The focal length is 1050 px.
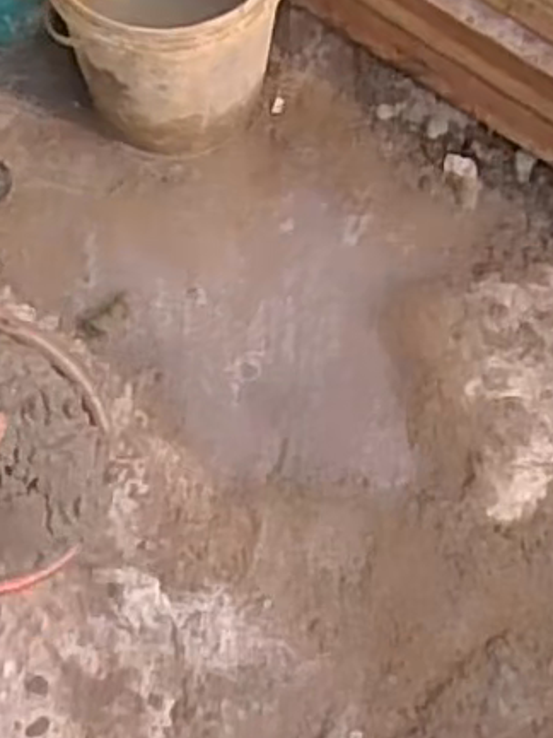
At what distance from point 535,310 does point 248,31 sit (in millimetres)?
567

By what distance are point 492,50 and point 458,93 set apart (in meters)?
0.138

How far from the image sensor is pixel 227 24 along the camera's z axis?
4.289 feet

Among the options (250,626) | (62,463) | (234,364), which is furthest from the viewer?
(234,364)

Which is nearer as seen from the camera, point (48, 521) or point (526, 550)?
point (48, 521)

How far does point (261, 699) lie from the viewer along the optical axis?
4.441 ft

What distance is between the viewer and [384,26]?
1591 mm

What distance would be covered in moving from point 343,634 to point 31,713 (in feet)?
1.342

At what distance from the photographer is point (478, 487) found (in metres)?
1.448

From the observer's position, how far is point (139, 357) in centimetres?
151.1

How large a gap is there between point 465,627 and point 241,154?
30.27 inches

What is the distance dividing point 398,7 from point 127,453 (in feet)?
2.502

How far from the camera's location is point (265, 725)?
1347 millimetres

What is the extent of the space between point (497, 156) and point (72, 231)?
2.175 feet

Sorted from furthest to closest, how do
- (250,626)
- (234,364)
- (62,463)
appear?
(234,364) → (250,626) → (62,463)

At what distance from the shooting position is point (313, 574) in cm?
140.2

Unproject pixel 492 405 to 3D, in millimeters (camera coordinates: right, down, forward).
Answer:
(295, 49, 1474)

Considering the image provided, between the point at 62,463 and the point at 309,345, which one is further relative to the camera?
the point at 309,345

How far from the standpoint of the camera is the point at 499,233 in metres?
1.583

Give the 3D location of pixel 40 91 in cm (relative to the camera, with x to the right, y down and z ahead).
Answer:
(-39.7, -46.6, 171.8)

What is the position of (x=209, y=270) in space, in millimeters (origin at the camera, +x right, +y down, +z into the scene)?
(-101, -147, 1565)

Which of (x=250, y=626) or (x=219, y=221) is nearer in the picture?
(x=250, y=626)

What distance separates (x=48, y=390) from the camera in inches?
31.60
